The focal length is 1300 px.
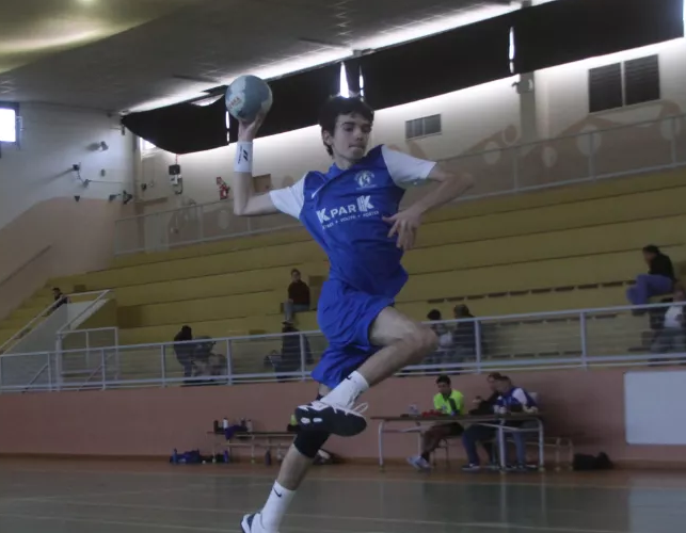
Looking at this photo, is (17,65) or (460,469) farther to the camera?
(17,65)

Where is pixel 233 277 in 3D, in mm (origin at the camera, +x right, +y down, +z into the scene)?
(-2189, 223, 26023)

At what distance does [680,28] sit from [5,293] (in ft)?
56.3

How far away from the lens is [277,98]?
94.2 ft

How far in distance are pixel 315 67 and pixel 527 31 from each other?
18.8ft

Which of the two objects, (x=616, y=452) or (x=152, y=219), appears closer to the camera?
(x=616, y=452)

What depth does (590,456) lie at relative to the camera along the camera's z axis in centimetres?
1534

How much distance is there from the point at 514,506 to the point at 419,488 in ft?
9.03

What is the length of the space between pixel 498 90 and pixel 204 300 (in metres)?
7.18

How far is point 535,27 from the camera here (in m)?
23.7

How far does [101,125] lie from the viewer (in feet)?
108

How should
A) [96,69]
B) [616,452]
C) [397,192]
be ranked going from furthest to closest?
[96,69], [616,452], [397,192]

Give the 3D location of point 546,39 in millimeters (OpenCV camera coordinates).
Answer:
(3700, -4118, 23504)

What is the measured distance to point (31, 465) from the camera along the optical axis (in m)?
21.8

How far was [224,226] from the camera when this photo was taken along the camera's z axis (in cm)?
2814

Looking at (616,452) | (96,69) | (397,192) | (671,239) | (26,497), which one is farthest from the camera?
(96,69)

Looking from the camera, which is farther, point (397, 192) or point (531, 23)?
point (531, 23)

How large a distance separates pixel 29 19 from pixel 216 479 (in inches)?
352

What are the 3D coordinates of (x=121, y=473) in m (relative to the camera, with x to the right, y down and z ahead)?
(-3.01, 2.82, 17.79)

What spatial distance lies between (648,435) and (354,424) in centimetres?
1065

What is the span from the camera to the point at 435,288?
2157 cm

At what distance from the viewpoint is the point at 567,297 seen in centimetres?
1926

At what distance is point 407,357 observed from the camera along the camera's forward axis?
218 inches
